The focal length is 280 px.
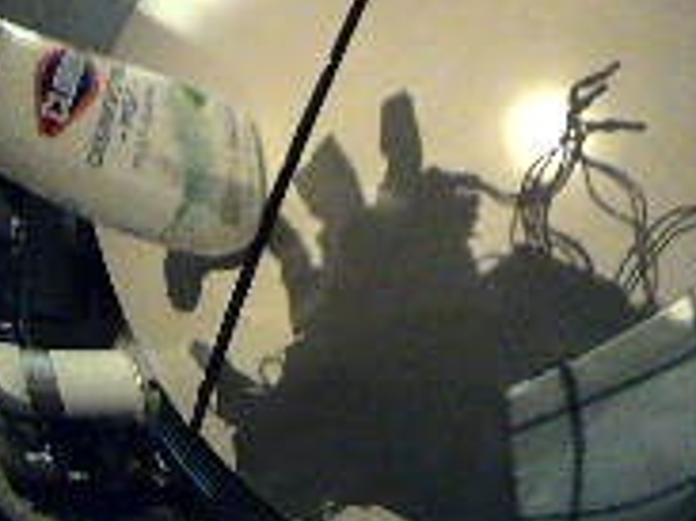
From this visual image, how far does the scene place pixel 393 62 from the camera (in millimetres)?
119

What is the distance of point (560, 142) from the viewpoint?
3.50 inches

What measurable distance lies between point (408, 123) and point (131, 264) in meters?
0.30

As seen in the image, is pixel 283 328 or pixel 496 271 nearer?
pixel 496 271

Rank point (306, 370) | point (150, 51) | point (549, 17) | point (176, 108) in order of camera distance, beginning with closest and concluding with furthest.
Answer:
point (549, 17), point (176, 108), point (306, 370), point (150, 51)

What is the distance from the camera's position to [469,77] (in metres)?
0.10

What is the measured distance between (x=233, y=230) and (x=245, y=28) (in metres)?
0.18

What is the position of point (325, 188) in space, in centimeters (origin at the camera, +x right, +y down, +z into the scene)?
(-1.2, -3.6, 14.5)

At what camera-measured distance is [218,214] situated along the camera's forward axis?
134 millimetres

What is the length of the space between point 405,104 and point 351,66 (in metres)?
0.04

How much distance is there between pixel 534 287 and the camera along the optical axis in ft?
0.33

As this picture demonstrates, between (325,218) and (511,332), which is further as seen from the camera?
(325,218)

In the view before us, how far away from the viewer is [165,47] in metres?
0.27

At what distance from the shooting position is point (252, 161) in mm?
150

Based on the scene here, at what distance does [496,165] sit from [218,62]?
9.26 inches

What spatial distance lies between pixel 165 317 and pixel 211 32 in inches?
10.67

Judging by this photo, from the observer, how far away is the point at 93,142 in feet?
0.26

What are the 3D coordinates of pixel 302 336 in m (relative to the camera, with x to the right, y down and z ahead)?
(-0.023, 0.040, 0.157)

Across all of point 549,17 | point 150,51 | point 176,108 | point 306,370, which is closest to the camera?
point 549,17

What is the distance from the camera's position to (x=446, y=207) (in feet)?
0.38

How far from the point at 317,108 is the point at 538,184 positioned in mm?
124

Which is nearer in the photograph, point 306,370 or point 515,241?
point 515,241

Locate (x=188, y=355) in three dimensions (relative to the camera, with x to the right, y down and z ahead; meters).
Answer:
(-0.113, 0.079, 0.206)
